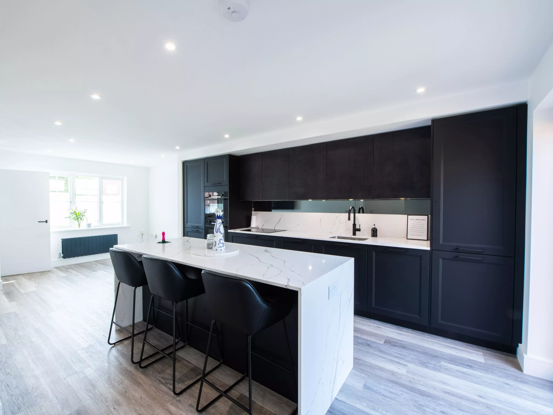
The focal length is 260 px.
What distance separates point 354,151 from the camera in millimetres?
3409

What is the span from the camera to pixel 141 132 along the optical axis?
3815 millimetres

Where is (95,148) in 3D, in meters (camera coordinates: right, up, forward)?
(-3.46, 1.13, 4.85)

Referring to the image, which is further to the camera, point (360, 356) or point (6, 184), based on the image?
point (6, 184)

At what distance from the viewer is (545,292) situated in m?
2.05

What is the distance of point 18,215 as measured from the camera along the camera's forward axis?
479 cm

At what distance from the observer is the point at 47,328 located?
277 centimetres

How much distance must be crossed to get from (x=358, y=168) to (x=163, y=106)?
2.47 metres

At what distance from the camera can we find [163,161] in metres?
6.61

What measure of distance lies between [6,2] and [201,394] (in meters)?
2.58

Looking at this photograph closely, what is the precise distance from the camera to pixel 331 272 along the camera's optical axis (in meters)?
1.66

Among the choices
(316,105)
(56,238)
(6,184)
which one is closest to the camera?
(316,105)

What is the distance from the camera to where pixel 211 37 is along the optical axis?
1.64 meters

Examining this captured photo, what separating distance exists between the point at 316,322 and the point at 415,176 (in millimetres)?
2286

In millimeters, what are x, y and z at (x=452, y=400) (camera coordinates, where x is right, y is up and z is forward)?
(1223, -1347, 1812)

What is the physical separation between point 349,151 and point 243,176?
1974 millimetres

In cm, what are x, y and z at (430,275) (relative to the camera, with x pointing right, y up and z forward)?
(161, -71, 270)

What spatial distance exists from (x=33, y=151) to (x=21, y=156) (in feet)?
0.94

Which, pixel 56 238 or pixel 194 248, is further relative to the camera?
pixel 56 238

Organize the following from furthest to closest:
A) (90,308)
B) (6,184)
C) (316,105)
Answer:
(6,184), (90,308), (316,105)

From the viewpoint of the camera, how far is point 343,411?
1.71 m

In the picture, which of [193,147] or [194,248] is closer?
[194,248]

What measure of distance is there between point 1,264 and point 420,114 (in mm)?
7197
